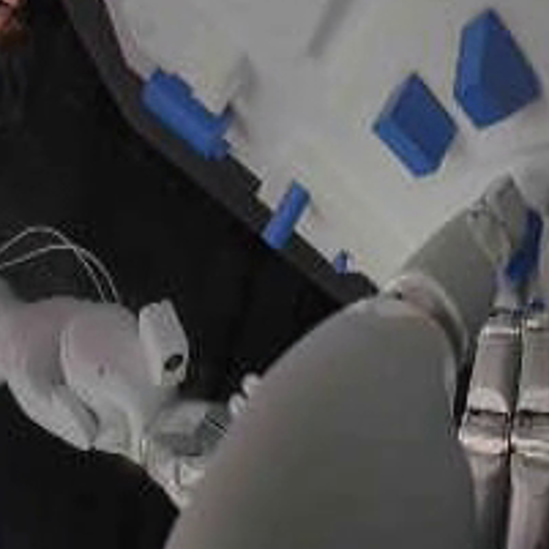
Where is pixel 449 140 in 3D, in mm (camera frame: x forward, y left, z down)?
(102, -50, -34)

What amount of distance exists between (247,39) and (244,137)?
4.77 inches

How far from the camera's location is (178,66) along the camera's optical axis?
230mm

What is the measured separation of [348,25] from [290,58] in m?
0.043

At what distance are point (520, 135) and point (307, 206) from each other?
0.194 meters

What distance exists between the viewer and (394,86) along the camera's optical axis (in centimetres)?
11.7

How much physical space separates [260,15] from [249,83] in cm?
6.4

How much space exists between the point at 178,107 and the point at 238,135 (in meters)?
0.058

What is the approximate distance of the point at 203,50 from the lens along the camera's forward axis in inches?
7.54

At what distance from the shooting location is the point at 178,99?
254mm

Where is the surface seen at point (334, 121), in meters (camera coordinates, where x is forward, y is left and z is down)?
(0.174, -0.025, -0.059)

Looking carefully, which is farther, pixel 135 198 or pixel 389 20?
pixel 135 198

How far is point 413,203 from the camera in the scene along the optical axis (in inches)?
7.06

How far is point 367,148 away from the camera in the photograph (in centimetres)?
17.1

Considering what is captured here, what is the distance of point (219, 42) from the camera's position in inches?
7.34

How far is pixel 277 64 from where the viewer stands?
0.172 m

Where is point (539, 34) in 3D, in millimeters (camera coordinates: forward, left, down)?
(61, -51, -45)

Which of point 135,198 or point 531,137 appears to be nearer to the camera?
point 531,137

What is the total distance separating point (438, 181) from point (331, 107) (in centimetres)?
5.6

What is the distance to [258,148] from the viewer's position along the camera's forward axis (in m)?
0.292
